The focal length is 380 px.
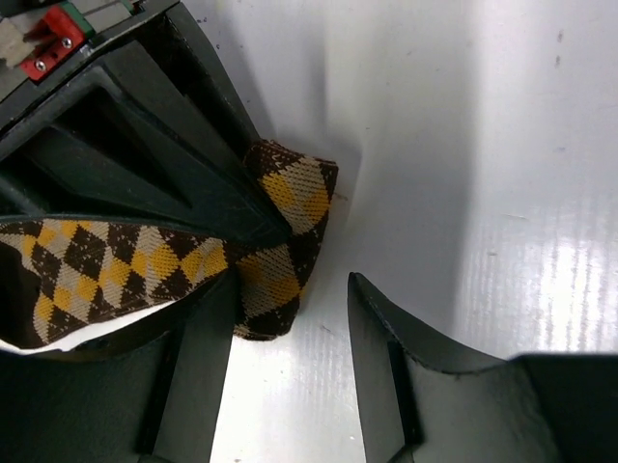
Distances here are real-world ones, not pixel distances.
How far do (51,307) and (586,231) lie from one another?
0.888ft

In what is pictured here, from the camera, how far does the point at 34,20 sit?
0.08 meters

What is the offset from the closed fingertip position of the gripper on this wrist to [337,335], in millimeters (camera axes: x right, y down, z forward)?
(19, 27, 18)

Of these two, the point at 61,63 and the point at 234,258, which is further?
the point at 234,258

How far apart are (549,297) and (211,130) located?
0.420ft

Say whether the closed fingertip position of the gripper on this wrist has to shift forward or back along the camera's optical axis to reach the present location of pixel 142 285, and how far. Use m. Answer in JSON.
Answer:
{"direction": "forward", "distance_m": 0.055}

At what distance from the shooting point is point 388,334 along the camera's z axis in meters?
0.09

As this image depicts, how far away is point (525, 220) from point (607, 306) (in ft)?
0.13

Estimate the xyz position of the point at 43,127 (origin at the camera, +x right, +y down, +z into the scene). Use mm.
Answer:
(-67, -27, 95)

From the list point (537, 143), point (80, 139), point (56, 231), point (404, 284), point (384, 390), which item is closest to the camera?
point (384, 390)

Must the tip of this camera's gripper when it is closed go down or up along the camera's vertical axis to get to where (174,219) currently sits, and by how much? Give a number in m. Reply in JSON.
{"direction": "up", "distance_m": 0.023}

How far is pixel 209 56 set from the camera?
0.13 meters

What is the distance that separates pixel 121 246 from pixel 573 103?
0.700ft

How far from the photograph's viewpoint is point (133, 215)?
127 millimetres

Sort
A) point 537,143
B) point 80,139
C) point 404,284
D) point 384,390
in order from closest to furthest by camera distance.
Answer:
point 384,390 → point 80,139 → point 537,143 → point 404,284

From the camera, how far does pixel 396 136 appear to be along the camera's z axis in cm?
14.8

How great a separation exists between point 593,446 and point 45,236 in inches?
10.66

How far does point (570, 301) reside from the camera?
0.427 feet

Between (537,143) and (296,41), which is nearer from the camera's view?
(537,143)

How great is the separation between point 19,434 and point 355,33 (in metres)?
0.16

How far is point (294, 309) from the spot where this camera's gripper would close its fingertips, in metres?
0.01

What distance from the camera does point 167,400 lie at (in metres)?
0.08

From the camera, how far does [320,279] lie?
168 mm

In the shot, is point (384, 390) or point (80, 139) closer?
point (384, 390)

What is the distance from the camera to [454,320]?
0.15 meters

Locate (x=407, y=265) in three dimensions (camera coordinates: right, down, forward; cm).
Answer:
(4.0, 1.3, 15.2)

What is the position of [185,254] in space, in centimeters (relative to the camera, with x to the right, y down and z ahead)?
(-5.7, 0.9, 17.7)
